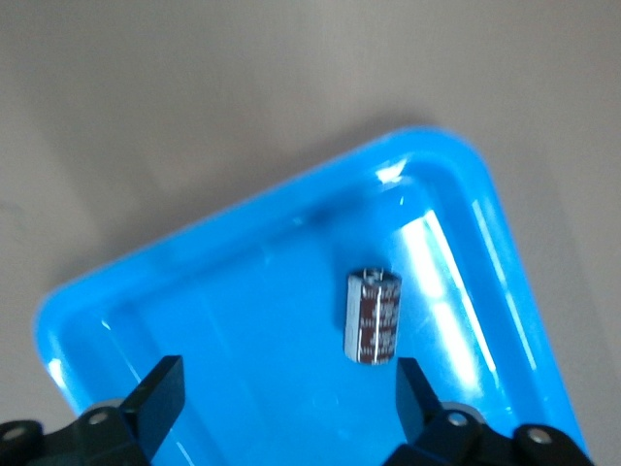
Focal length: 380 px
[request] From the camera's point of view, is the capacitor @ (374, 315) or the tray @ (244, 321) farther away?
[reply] tray
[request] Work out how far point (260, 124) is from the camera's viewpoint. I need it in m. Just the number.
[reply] 0.206
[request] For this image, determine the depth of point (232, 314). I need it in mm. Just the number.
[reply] 230
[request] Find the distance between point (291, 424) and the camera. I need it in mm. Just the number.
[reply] 247
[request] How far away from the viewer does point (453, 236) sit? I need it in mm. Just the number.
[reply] 207
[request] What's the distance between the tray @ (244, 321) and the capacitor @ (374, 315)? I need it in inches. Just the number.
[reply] 3.3
